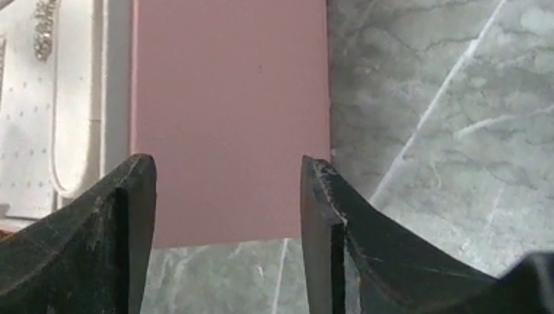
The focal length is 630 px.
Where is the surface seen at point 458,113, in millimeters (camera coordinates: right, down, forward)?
(53, -13, 186)

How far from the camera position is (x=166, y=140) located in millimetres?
181

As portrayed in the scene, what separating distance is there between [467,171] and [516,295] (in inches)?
5.97

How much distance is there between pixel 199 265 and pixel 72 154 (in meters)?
0.114

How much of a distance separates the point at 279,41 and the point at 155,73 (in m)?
0.050

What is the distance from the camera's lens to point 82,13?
0.187 m

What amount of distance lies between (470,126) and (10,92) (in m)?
0.188

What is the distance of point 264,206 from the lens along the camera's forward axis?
204mm

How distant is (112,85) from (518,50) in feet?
0.366

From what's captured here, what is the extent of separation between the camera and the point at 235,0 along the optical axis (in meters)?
0.198

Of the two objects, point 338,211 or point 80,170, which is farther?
point 80,170

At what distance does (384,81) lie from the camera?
0.208 m

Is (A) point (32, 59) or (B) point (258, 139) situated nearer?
(B) point (258, 139)

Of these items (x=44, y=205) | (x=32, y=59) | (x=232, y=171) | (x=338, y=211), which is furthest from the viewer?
(x=32, y=59)

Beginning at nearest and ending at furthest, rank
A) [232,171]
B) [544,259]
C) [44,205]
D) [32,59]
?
[544,259]
[232,171]
[44,205]
[32,59]

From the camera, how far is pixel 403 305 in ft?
0.181

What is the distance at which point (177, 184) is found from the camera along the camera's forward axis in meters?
0.183

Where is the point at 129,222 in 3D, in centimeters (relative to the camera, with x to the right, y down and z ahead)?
(-2.8, 1.2, 12.1)

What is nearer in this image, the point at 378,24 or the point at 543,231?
the point at 543,231

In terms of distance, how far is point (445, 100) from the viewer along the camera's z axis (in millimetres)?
190

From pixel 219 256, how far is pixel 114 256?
16.9cm

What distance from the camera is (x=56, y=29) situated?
20.6cm

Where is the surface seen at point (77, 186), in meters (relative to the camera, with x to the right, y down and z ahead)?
(-0.058, 0.008, 0.185)
